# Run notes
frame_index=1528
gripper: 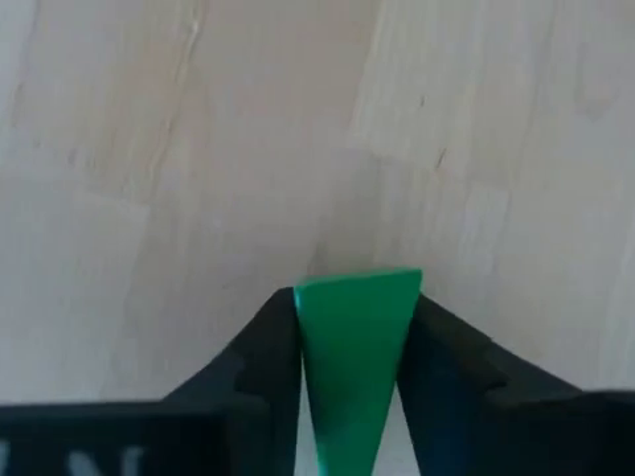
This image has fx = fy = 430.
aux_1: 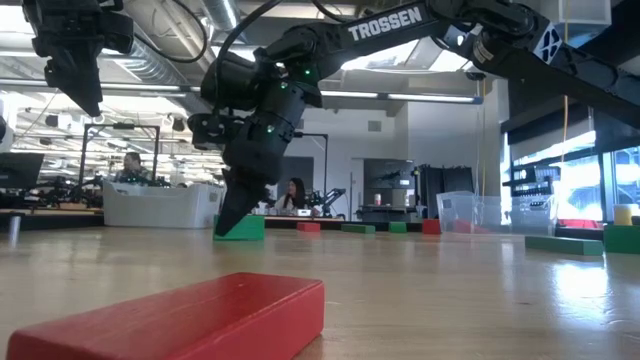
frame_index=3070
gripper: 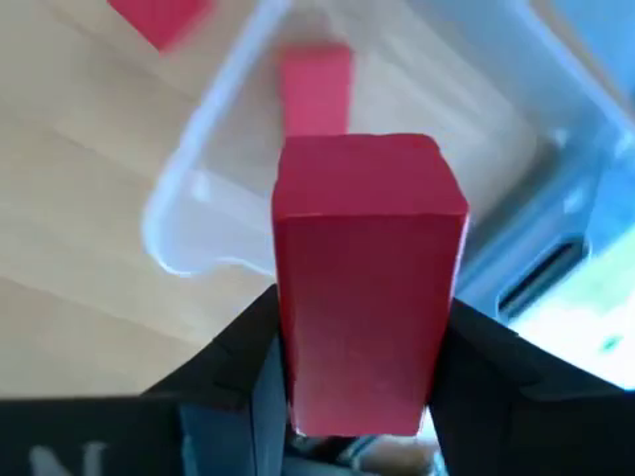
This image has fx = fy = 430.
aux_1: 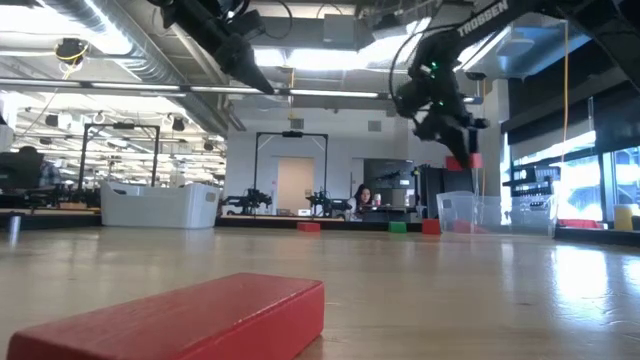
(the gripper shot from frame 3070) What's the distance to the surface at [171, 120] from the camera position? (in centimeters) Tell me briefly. 20.8 cm.
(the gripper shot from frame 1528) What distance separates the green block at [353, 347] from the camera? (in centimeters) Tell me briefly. Roughly 8.7 cm from the viewpoint.
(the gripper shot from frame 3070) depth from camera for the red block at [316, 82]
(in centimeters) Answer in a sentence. It's about 18.8 cm away.
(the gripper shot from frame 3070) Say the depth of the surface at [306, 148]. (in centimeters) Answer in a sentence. That's 8.2 cm.
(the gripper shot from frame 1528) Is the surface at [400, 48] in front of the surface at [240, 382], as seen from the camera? no
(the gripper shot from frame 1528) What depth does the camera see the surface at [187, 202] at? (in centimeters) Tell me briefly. Depth: 11.4 cm.
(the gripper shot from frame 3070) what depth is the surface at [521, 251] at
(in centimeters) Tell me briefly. 26.7 cm from the camera.
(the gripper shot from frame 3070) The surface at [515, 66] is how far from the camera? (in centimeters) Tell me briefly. Maybe 22.8 cm.
